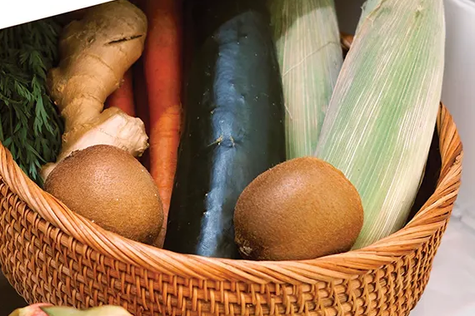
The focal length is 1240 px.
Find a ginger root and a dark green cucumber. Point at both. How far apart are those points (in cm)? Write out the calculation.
Ginger root: pixel (98, 77), depth ≈ 68.7 cm
Dark green cucumber: pixel (225, 115), depth ≈ 65.7 cm
Gap in the image plane ≈ 7.1 cm
Depth gap = 68.7 − 65.7 = 3.0 cm
Distance = √(gap in the image plane² + depth gap²) = √(7.1² + 3.0²) = 7.7 cm
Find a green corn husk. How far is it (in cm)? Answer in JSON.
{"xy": [389, 86], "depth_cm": 66.6}
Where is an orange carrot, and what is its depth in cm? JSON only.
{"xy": [163, 87], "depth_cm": 72.0}
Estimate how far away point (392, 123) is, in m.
0.654
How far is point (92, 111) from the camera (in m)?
0.673
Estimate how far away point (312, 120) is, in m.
0.696
